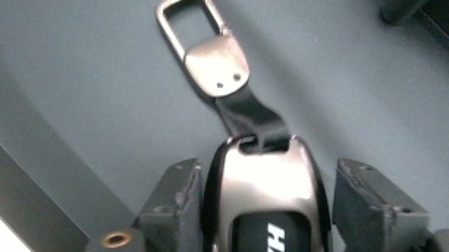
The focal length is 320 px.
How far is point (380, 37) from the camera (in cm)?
12.4
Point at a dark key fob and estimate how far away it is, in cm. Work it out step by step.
Pixel: (266, 221)
Endpoints: (205, 243), (328, 237)
Apparent span = √((328 - 205)² + (243 - 237)²) = 123 px
True span ≈ 3.3 cm
Distance = focal length · true span / apparent span = 320 · 3.3 / 123 = 8.6 cm
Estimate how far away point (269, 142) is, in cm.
8.7
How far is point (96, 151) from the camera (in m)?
0.12
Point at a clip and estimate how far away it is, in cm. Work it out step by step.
Pixel: (214, 59)
Endpoints: (180, 57), (228, 28)
Apparent span = √((228 - 180)² + (57 - 28)²) = 56 px
True span ≈ 2.1 cm
Distance = focal length · true span / apparent span = 320 · 2.1 / 56 = 12.0 cm
